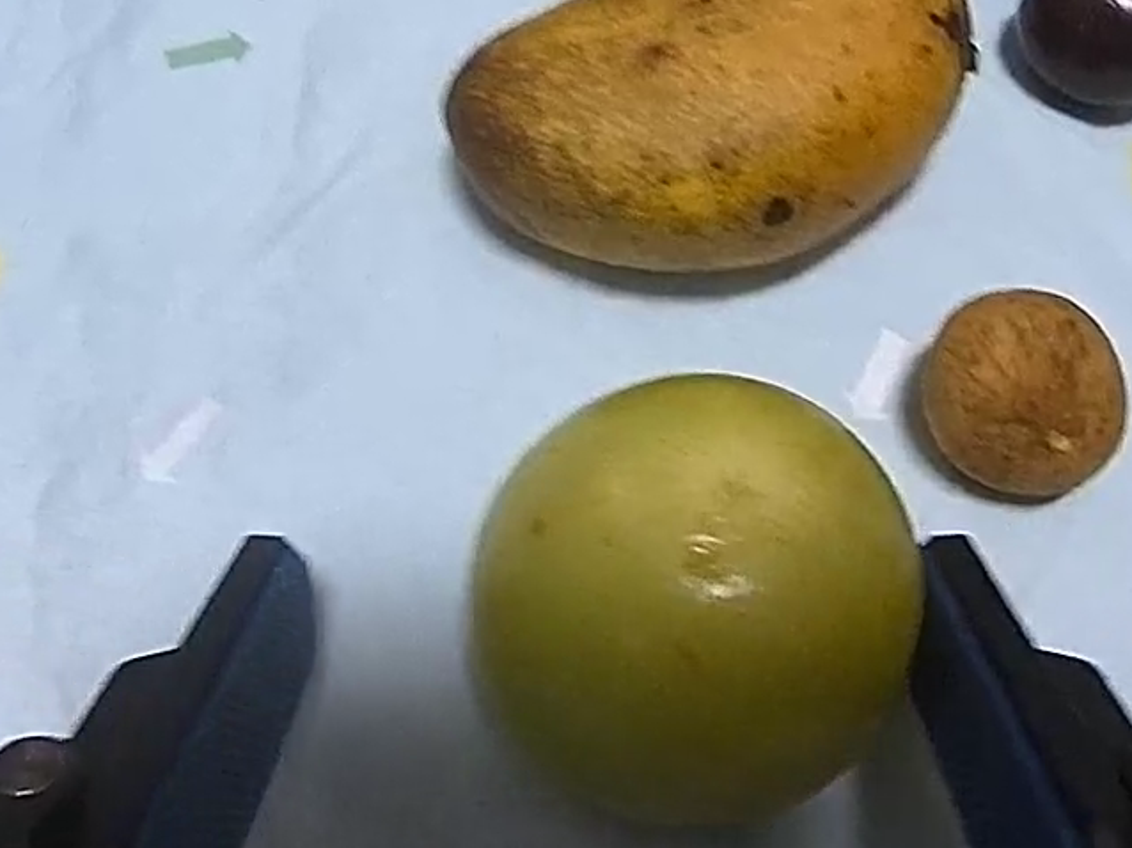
> The small brown fruit seen at (1024, 392), the round green fruit seen at (699, 568): which is bigger in real life?
The round green fruit
> Keeping the camera still, which direction would the small brown fruit seen at (1024, 392) have to move to be centred left-to-right in the image? Answer left or right.
Left
> To be placed on the round green fruit seen at (699, 568), does the mango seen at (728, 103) have to go down or up in the frame?
Down
> Suppose the mango doesn't move. Would the round green fruit seen at (699, 568) have to travel farther from the camera or closer to the camera to reach it?
Farther
> Considering only the vertical axis of the image, is the small brown fruit seen at (1024, 392) down or up from the round green fruit seen at (699, 568)?
Up
